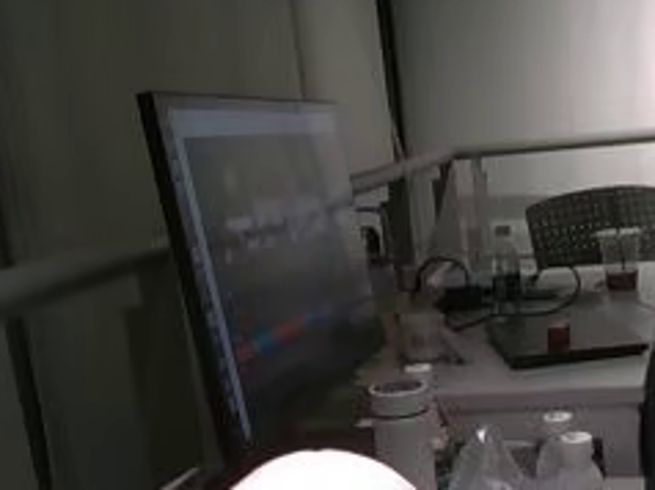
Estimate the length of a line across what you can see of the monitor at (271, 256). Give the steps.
Real size ≈ 36.1 cm
Edge pixels: (236, 101), (307, 412)
Apparent size = √((307 - 236)² + (412 - 101)²) = 319 px
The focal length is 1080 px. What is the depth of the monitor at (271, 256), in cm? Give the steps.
Distance from the camera = focal length × real size / apparent size = 1080 × 36.1 / 319 = 122.2 cm
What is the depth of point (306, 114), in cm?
144.6
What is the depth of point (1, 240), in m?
1.387
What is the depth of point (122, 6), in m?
1.767
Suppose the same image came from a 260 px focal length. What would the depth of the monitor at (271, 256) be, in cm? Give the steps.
Distance from the camera = focal length × real size / apparent size = 260 × 36.1 / 319 = 29.4 cm
